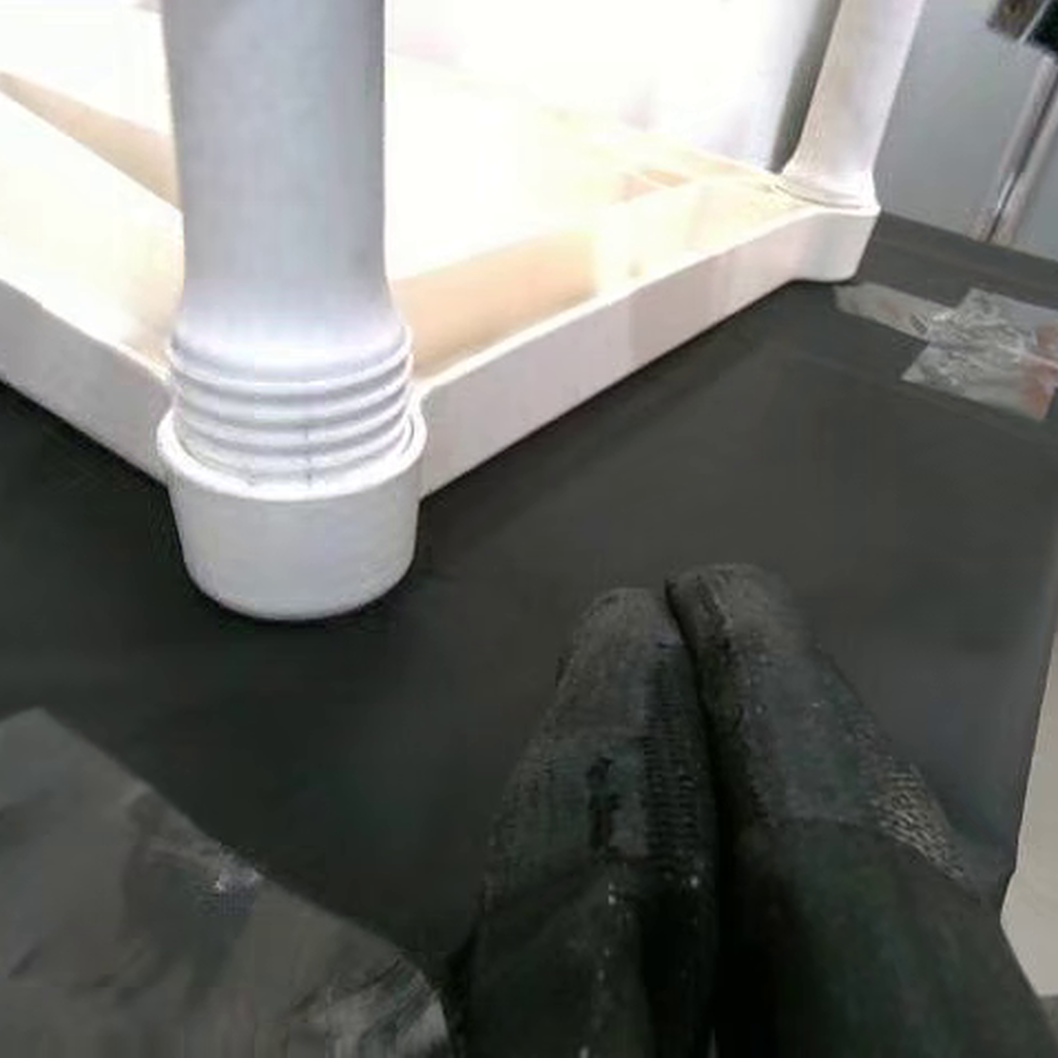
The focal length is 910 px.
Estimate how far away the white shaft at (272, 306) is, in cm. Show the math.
Real span ≈ 3.8 cm
Endpoints: (182, 306), (392, 306)
Span in the image = 392 − 182 = 210 px
Distance = focal length × real span / span in the image = 910 × 3.8 / 210 = 16.5 cm
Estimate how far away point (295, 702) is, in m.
0.182
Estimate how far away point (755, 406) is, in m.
0.337
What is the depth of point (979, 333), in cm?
45.1
